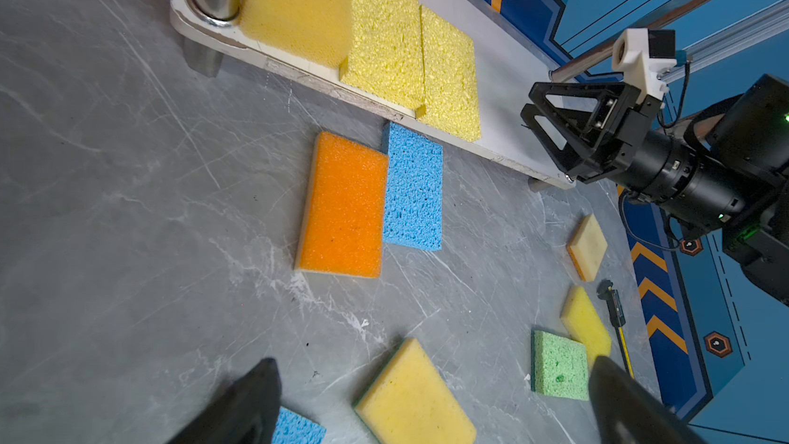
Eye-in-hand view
Query: gripper needs to back off from the pale tan sponge near (295, 12) — up or down in the frame?
[a] up
[b] down
Result: b
Query: i want the thick yellow sponge near (408, 408) where the pale tan sponge near (295, 12) is. how far left/right, up/down and forward/back in camera terms?
[a] left by 7.1 centimetres, then down by 28.7 centimetres, then back by 5.9 centimetres
[b] right by 7.1 centimetres, then down by 28.7 centimetres, then back by 5.9 centimetres
[c] left by 7.1 centimetres, then up by 28.7 centimetres, then back by 5.9 centimetres
[d] right by 7.1 centimetres, then up by 28.7 centimetres, then back by 5.9 centimetres
Result: c
